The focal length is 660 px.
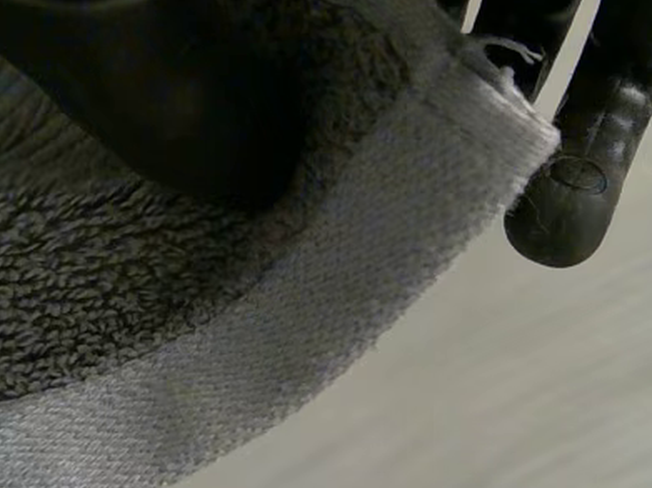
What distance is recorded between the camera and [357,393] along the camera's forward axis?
51.2cm

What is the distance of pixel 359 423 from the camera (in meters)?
0.510

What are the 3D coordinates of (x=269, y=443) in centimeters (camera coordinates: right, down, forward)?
(-4.4, 15.7, 51.2)

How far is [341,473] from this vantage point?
19.98 inches

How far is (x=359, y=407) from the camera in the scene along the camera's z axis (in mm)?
511

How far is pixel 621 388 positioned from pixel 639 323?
5.3 cm

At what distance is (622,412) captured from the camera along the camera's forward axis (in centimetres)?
50.0

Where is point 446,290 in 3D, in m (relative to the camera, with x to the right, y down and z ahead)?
(0.095, 0.037, 0.516)

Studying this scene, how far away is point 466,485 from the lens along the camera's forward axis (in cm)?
50.2

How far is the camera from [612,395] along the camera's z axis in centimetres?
50.2

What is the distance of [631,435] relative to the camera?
499mm

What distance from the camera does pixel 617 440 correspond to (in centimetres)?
49.9

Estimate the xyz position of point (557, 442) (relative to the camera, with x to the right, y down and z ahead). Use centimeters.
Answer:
(18.1, 15.5, 50.1)
